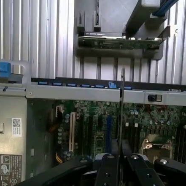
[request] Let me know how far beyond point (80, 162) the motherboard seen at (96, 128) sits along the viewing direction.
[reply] 278 mm
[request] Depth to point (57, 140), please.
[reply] 380 mm
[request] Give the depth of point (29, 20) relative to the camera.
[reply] 389 mm
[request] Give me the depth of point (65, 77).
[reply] 379 mm
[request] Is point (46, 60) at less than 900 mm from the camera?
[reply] Yes
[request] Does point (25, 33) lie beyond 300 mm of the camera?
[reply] Yes
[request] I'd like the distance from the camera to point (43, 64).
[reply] 392 mm
